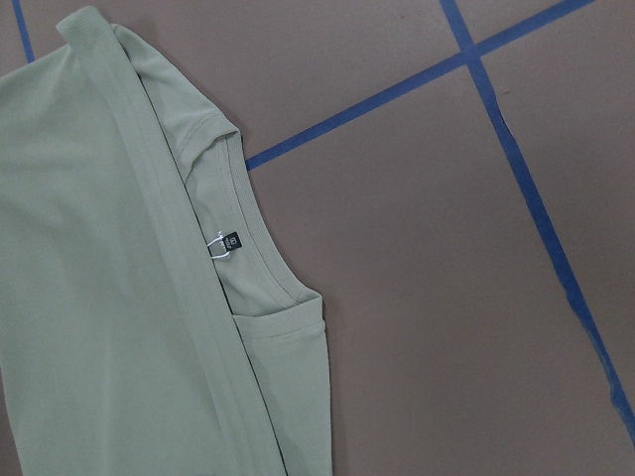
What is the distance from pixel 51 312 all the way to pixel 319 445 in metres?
0.302

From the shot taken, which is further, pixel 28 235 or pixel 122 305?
pixel 28 235

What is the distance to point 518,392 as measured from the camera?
316 mm

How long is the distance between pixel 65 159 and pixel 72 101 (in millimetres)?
59

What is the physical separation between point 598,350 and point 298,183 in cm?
24.6

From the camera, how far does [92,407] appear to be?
43.6 centimetres

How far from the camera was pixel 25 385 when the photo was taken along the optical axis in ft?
1.535

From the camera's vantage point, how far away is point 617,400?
295 mm

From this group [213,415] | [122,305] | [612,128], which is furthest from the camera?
[122,305]

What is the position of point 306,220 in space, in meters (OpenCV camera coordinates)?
(-0.010, -0.013, 0.375)

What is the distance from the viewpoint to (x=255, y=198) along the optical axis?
39.2 cm

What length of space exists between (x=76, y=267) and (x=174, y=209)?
0.415 feet

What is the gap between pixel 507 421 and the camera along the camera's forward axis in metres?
0.317

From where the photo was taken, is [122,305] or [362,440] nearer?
[362,440]

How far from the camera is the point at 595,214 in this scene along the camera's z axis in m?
0.305

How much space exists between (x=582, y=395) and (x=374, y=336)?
144 mm

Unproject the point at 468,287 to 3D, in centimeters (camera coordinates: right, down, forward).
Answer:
(10.8, 3.6, 33.0)

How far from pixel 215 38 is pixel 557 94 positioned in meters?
0.286

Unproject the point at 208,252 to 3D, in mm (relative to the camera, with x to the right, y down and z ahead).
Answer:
(-96, 14, 402)

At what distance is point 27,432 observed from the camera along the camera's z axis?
1.518 feet

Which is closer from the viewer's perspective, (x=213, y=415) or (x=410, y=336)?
(x=410, y=336)

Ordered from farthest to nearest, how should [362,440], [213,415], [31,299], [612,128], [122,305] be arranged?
[31,299], [122,305], [213,415], [362,440], [612,128]

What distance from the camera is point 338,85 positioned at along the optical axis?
1.214ft
